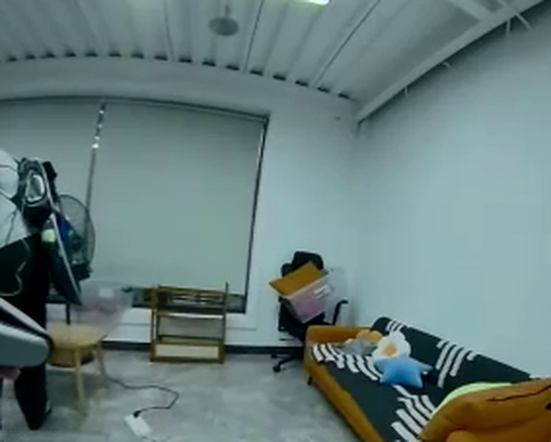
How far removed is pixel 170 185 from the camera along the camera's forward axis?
3201mm

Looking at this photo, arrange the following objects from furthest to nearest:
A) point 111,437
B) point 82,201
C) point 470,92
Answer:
point 82,201 > point 470,92 > point 111,437

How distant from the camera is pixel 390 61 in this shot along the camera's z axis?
2630 mm

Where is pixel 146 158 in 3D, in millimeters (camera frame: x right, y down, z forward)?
(-1377, -698, 3188)

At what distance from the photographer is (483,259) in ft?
4.884

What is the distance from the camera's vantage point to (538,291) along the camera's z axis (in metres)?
1.081

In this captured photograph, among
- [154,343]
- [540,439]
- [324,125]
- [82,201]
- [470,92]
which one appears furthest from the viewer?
[324,125]

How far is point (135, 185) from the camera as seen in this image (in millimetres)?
3133

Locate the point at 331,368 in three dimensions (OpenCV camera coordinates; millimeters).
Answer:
(359, 975, 1743)

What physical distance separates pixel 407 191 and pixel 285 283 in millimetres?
1453

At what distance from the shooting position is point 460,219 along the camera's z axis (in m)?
1.765

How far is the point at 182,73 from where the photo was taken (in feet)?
10.295

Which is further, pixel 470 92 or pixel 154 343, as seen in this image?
pixel 154 343

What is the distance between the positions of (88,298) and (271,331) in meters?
1.999

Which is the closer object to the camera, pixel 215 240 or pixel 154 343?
pixel 154 343

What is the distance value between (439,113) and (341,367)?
2145 mm

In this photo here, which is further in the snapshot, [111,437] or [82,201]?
[82,201]

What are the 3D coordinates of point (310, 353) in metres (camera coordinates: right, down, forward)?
(0.260, 1.044, 2.146)

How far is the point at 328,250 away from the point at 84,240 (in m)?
2.470

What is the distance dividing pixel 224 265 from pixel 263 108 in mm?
1790

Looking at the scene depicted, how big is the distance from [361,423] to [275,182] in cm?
257.8

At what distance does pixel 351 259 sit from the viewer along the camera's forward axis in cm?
330.4

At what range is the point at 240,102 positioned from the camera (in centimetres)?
327.5
